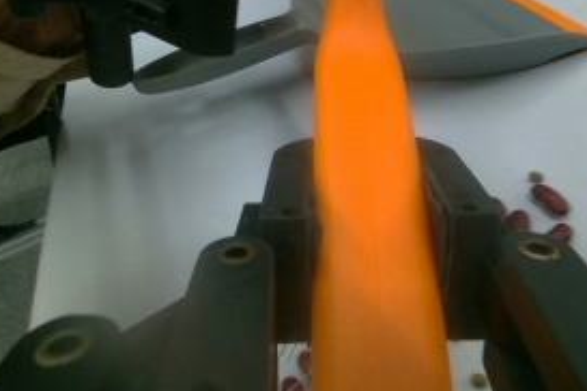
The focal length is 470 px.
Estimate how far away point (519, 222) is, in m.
0.19
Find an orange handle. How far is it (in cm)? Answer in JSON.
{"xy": [379, 342], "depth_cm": 6.5}
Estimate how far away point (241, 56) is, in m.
0.28
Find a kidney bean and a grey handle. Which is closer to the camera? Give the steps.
Kidney bean: pixel (547, 196), depth: about 19.1 cm
Grey handle: pixel (278, 35), depth: about 27.5 cm
Depths: 19.1 < 27.5
Answer: kidney bean
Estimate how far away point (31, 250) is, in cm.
125.6
